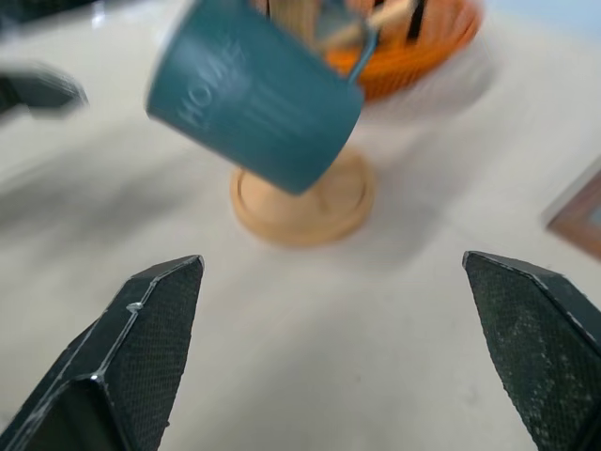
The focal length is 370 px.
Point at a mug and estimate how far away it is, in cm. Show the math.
Position in the image: (253, 99)
Opposite edges: (175, 34), (354, 123)
Span in the image = √((354 - 175)² + (123 - 34)²) = 200 px
Actual span ≈ 9.6 cm
Distance from the camera = focal length × actual span / span in the image = 370 × 9.6 / 200 = 17.8 cm
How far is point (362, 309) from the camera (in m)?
0.231
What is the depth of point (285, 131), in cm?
18.5
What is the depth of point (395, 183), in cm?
29.9
